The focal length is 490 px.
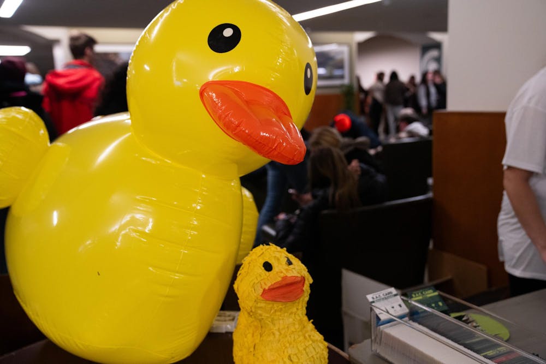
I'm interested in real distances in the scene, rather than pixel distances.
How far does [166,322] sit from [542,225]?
104cm

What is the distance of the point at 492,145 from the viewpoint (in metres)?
2.14

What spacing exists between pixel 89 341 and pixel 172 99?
1.64 ft

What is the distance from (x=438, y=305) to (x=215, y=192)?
1.87 feet

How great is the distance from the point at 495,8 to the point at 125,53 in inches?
279

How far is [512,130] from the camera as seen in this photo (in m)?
1.35

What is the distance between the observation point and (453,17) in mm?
2320

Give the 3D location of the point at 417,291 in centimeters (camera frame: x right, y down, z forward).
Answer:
(34, 26, 114)

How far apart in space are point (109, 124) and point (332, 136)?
64.7 inches

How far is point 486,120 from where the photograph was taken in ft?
7.02

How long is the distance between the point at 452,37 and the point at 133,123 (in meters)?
1.88

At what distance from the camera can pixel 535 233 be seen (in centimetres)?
134

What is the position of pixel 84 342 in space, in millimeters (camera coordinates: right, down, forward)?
(-370, 317, 957)

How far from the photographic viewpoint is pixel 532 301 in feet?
4.15

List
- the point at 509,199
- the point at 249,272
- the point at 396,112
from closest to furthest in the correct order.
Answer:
the point at 249,272 < the point at 509,199 < the point at 396,112

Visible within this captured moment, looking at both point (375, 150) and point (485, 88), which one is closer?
point (485, 88)

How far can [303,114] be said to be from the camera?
1.00 meters

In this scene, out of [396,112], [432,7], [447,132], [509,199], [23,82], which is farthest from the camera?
[396,112]

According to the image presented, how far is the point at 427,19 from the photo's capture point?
7.10 meters

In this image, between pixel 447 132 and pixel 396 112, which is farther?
pixel 396 112

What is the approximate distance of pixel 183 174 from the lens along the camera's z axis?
37.9 inches

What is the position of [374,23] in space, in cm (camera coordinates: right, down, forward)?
(146, -228, 700)

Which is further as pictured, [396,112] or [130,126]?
[396,112]
